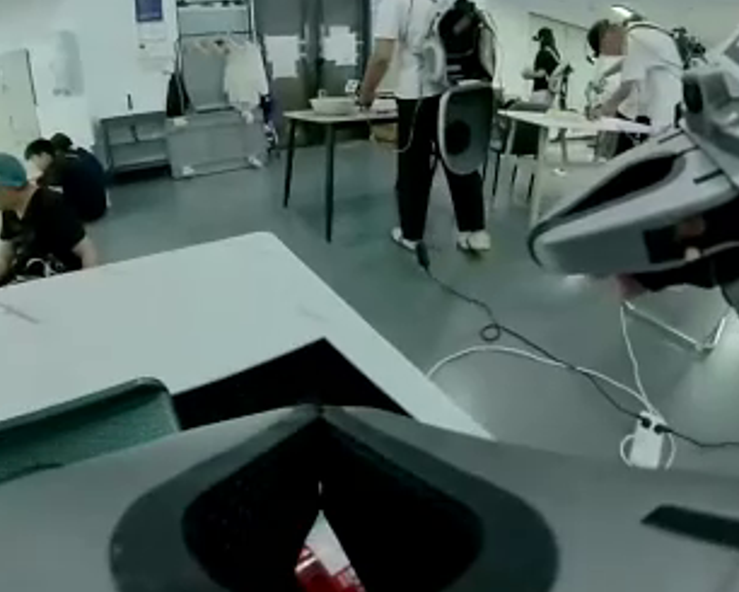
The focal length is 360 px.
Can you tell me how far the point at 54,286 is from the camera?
1.270 feet

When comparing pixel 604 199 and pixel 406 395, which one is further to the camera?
pixel 406 395

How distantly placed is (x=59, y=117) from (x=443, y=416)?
4186 mm

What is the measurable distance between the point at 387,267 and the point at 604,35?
6.590 ft

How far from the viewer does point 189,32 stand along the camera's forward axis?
3.134 meters

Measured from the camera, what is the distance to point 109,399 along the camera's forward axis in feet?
0.593

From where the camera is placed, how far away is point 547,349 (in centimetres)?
148.3

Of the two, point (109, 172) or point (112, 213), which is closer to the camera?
point (112, 213)

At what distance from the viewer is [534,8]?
15.982 ft

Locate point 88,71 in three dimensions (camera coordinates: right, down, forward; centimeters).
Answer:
(-288.9, -225.2, 263.0)

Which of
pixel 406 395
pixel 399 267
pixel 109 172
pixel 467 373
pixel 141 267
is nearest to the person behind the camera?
pixel 406 395

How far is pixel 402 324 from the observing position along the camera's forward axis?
1.607 metres

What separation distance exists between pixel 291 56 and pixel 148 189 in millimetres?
2523

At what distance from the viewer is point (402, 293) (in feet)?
5.944

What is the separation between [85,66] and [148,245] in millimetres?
2488

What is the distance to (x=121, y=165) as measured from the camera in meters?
3.267

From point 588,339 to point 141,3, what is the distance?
4697mm

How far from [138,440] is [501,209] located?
295.6 cm

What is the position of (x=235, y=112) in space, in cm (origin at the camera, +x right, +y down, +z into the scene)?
(-146.3, -201.8, 351.5)

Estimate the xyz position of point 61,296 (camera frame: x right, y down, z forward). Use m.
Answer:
(-0.388, 0.015, 0.372)

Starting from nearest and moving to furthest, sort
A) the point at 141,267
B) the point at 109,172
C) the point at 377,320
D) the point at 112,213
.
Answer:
1. the point at 141,267
2. the point at 377,320
3. the point at 112,213
4. the point at 109,172

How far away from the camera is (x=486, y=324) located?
1617 millimetres

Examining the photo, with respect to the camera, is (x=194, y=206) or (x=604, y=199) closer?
(x=604, y=199)
